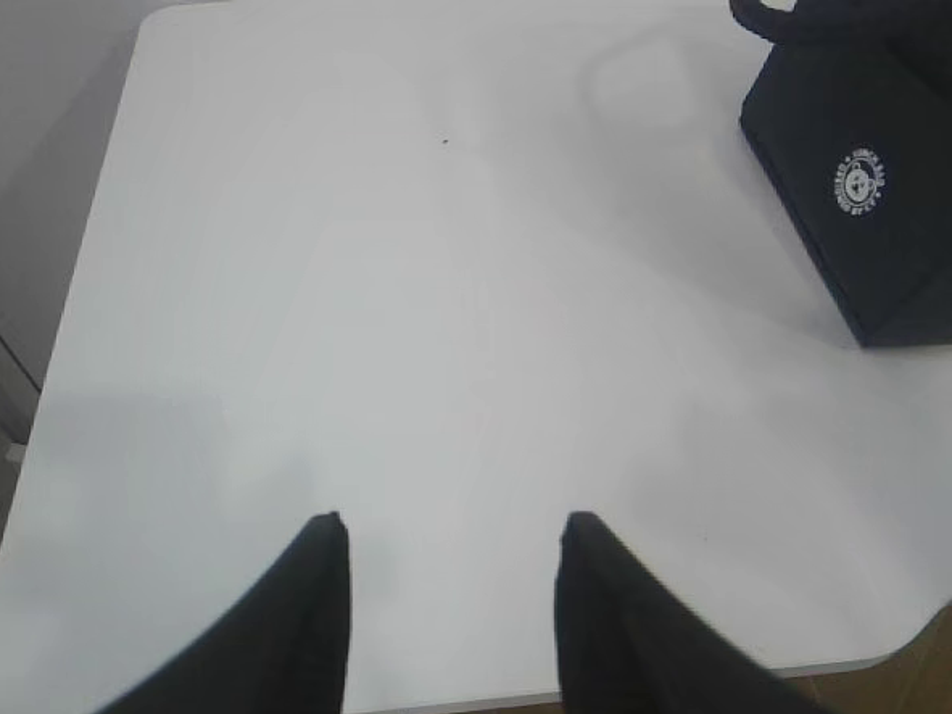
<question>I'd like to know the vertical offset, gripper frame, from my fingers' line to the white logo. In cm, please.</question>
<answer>Up 1.7 cm</answer>
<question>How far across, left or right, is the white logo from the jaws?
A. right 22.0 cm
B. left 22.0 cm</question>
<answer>A.</answer>
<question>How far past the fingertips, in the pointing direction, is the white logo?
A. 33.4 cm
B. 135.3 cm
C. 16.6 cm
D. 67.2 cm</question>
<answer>A.</answer>
